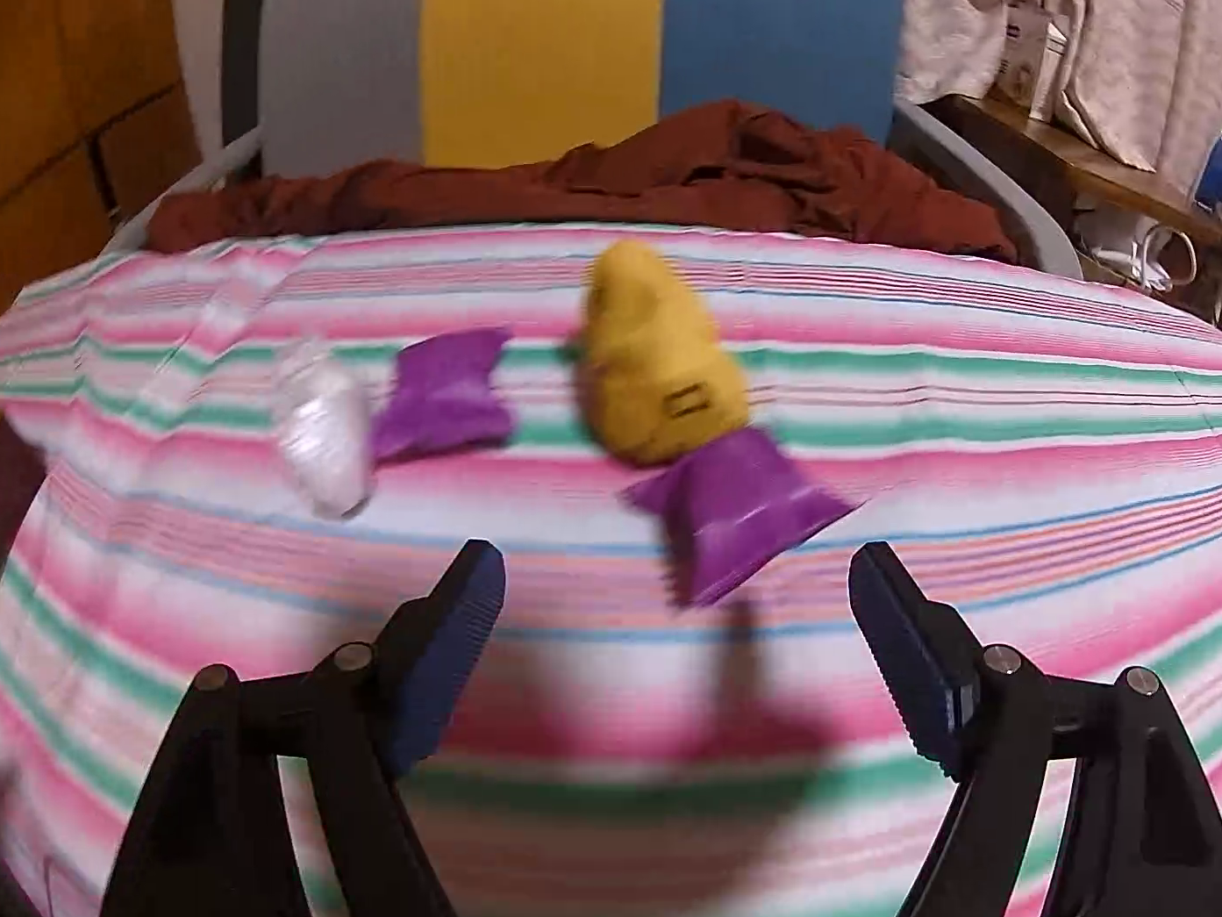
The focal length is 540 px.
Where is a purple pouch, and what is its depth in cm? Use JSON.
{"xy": [738, 511], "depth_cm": 15.1}
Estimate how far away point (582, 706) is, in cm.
13.3
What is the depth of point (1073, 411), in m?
0.229
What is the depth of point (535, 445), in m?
0.199
